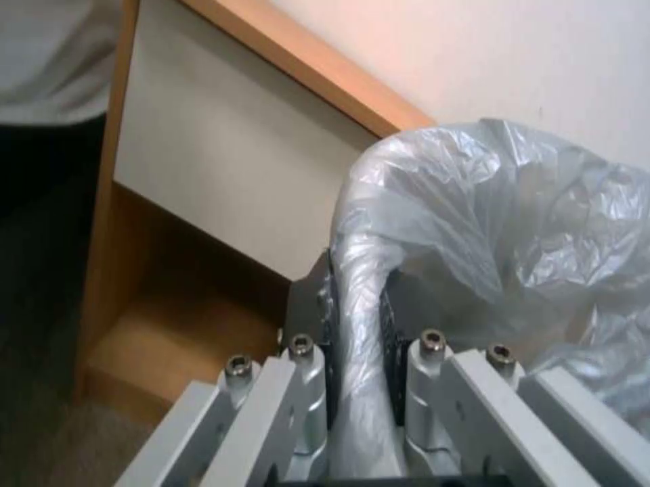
Tell me the distance from the viewpoint to pixel column 486, row 174. Answer: 15 centimeters
Is pixel column 508, row 199 further away from the camera than pixel column 204, row 168? (Y/N) Answer: N
Measure how far pixel column 556, row 152 and pixel column 352, row 90 are from each other. Answer: 18 centimeters
What's the camera's distance to pixel column 264, row 196? Answer: 33 centimeters
Which has more distance from the camera: pixel column 352, row 90 or pixel column 556, row 152? Answer: Pixel column 352, row 90
Give me the range from the camera to pixel column 197, row 131. Answer: 31 centimeters
